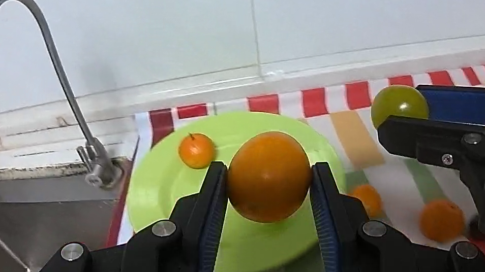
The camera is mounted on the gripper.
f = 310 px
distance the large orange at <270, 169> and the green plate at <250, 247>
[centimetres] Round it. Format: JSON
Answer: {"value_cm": 17}
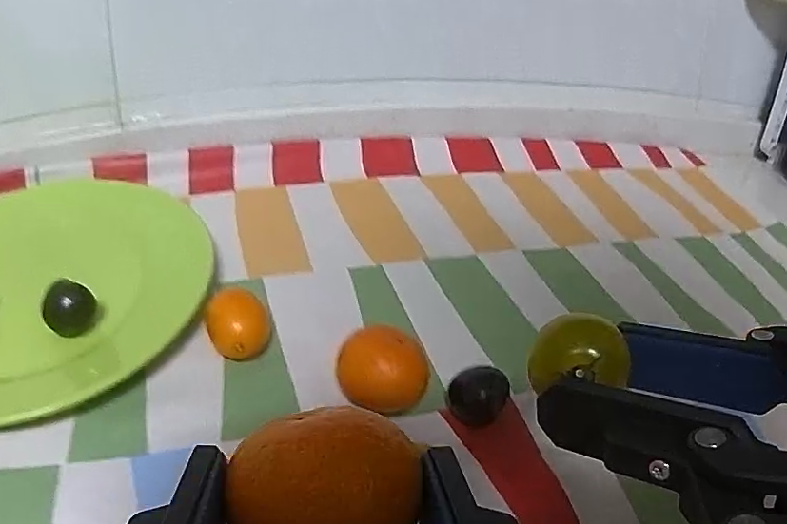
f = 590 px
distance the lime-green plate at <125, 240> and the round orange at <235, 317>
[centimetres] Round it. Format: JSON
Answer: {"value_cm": 12}
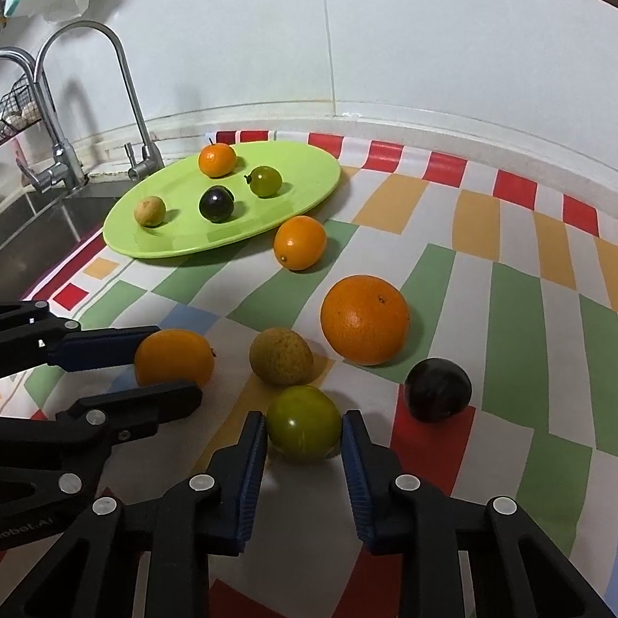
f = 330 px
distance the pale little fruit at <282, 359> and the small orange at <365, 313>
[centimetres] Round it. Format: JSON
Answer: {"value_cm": 4}
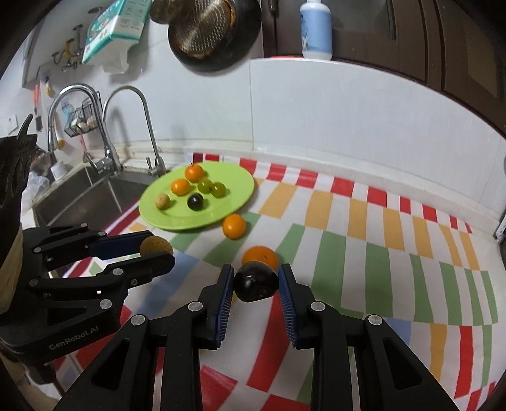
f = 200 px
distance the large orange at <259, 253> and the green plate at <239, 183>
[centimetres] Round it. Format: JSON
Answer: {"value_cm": 19}
